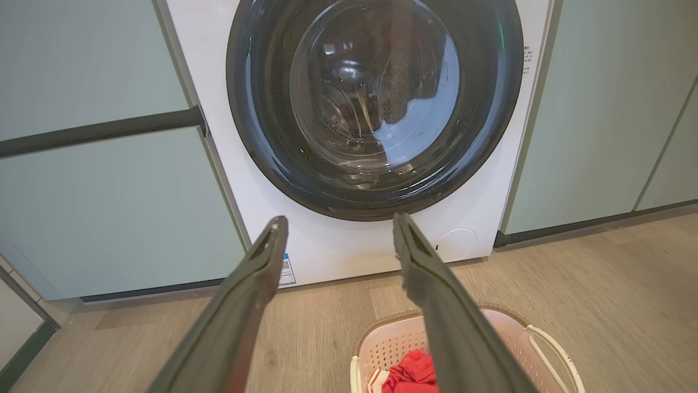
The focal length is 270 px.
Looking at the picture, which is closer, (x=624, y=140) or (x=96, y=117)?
(x=96, y=117)

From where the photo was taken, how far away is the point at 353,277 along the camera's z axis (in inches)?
27.83

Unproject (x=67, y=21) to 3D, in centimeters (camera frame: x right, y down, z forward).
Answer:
(-41.4, -24.8, 36.5)

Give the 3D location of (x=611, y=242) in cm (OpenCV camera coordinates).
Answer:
(77.9, 16.0, 75.8)

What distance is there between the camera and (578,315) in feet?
1.92

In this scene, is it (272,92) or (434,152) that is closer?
(272,92)

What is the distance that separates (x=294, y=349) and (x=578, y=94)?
81.2cm

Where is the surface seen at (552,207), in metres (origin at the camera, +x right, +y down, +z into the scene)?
(0.534, 0.050, 0.686)

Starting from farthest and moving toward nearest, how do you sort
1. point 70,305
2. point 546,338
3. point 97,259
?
point 70,305
point 97,259
point 546,338

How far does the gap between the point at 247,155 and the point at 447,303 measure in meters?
0.49

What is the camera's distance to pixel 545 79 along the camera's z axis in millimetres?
509

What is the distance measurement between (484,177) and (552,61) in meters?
0.25

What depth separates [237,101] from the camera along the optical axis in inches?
16.58

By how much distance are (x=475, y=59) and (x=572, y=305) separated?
0.60 meters

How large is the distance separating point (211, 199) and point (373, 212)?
335 millimetres

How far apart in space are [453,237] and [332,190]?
1.135ft

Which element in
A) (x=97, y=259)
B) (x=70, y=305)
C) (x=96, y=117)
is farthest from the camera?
(x=70, y=305)

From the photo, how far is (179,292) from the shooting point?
2.454ft

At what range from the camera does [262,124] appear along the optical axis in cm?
45.8

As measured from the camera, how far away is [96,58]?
39.5 cm

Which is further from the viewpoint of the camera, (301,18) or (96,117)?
(96,117)

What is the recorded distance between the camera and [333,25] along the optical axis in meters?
0.42

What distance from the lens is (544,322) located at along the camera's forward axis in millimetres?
579
